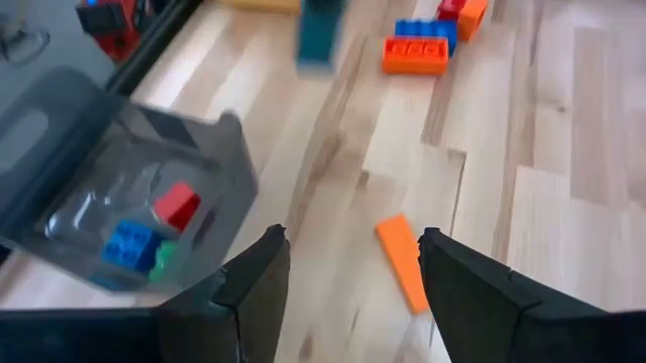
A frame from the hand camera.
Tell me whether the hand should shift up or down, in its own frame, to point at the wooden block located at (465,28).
up
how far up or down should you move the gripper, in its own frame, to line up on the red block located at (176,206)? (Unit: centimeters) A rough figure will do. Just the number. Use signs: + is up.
-5
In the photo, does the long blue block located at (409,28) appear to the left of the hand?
no
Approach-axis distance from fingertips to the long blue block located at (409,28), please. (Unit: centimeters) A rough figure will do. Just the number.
29
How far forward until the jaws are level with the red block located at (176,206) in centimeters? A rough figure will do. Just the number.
14
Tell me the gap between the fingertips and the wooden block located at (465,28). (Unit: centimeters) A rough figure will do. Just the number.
34
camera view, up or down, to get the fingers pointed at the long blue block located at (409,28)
up
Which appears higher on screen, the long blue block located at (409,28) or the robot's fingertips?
the long blue block located at (409,28)
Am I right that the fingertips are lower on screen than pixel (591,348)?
no
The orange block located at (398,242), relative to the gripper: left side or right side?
right
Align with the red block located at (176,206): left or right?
left
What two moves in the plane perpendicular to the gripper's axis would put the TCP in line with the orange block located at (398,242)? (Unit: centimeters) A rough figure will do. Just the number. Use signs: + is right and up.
[5, -7]
